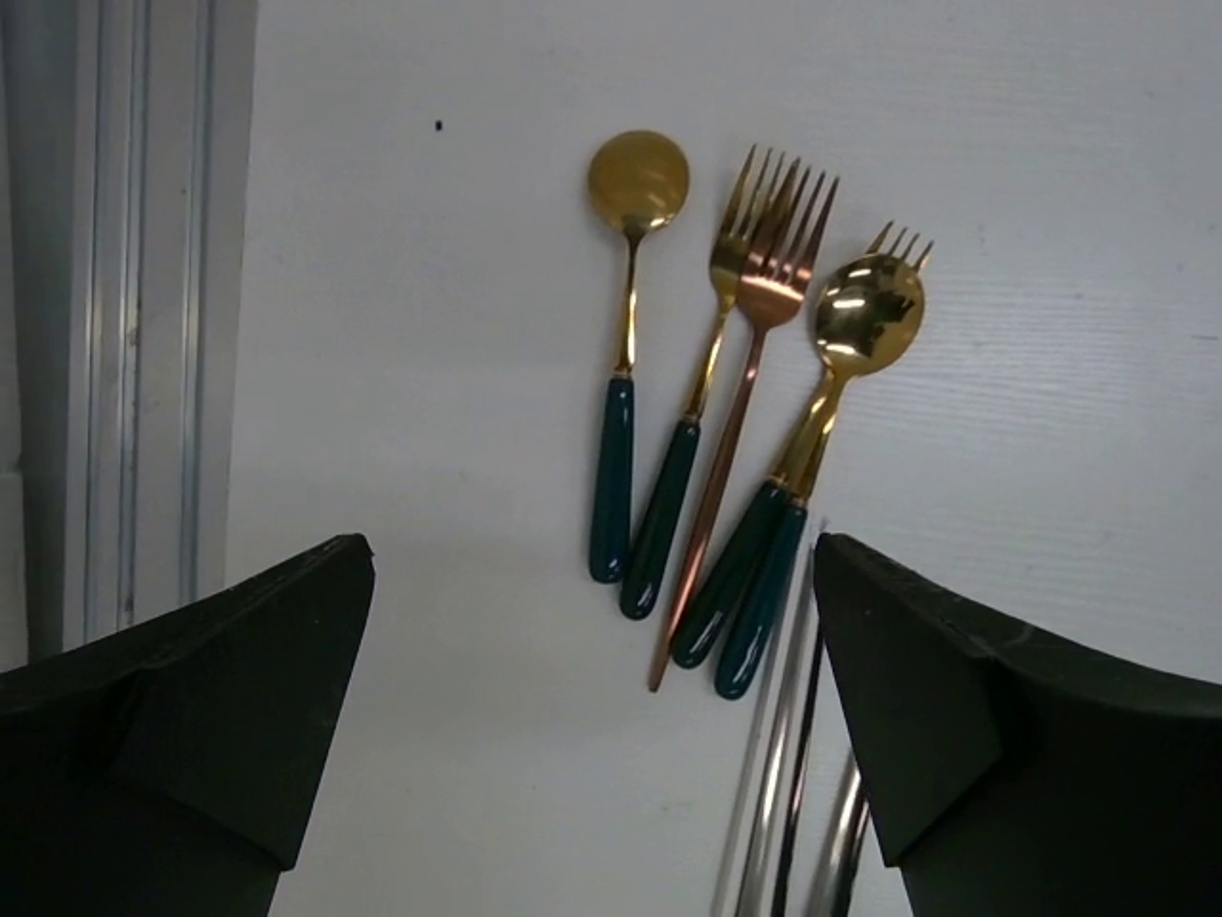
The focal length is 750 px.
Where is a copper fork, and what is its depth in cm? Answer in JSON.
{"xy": [778, 272], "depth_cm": 29.7}
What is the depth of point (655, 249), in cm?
30.3
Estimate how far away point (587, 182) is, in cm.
30.4
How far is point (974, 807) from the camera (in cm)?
8.5
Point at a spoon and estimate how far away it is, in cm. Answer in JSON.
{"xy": [638, 170], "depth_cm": 29.8}
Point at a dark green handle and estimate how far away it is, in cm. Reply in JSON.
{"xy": [766, 597], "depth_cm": 29.8}
